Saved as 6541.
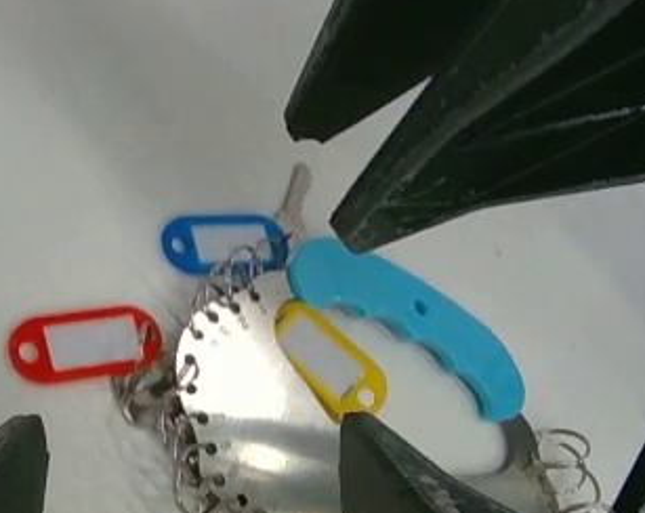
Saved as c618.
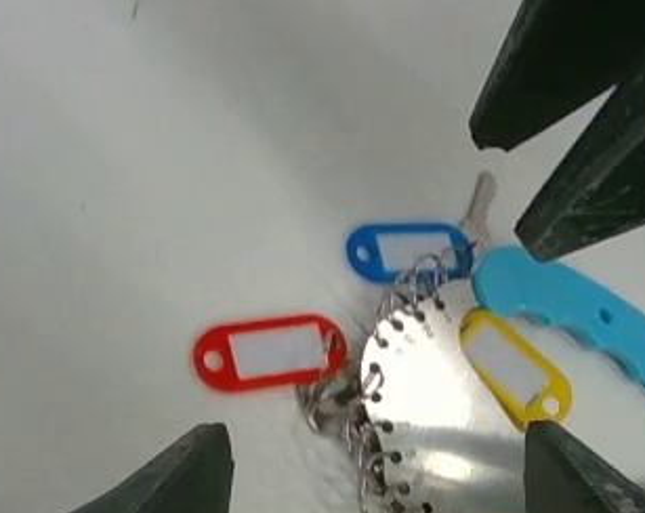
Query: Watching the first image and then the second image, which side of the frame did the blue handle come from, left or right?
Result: Left.
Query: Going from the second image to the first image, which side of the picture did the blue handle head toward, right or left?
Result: Left.
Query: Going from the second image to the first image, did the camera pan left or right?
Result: Right.
